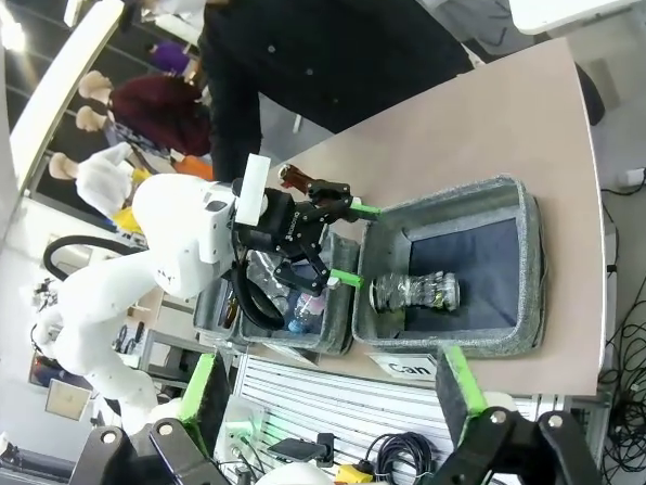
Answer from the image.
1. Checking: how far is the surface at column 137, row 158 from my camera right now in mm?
2755 mm
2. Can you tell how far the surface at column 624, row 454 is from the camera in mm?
802 mm
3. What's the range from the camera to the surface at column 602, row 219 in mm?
428 mm
